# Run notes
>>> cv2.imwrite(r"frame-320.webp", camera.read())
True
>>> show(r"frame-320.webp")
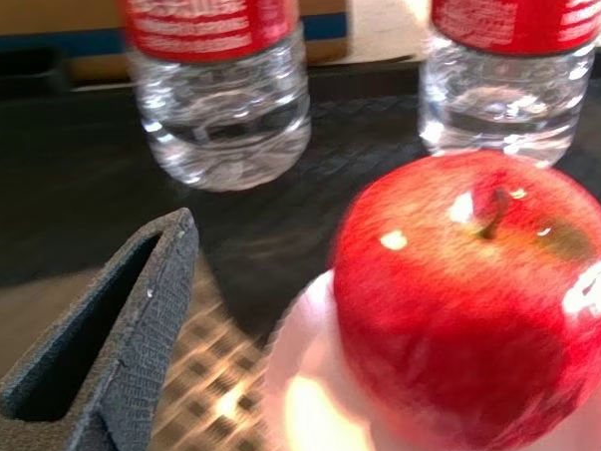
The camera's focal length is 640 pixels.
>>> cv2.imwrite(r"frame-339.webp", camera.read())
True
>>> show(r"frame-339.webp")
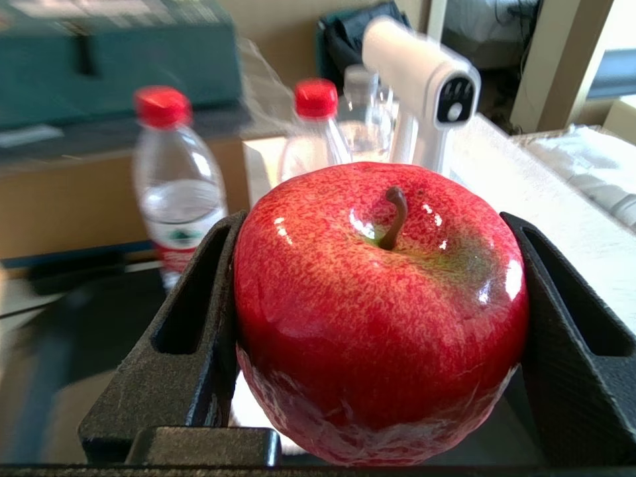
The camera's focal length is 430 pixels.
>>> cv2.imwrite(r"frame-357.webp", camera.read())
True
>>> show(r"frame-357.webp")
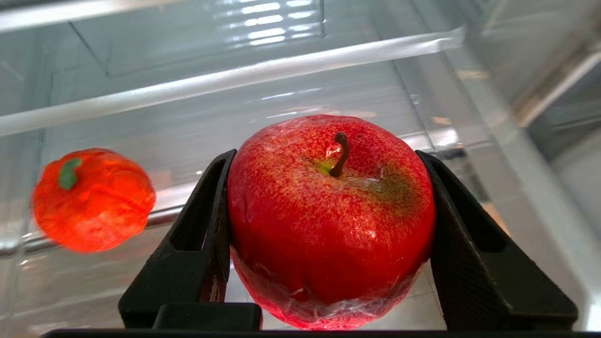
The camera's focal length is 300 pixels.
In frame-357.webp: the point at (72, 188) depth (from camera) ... 21.5 centimetres.
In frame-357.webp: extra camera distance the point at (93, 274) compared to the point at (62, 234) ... 8.0 centimetres.
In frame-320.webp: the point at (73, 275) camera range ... 28.0 centimetres.
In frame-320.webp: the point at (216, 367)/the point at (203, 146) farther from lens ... The point at (203, 146).
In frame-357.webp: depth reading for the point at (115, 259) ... 29.9 centimetres.
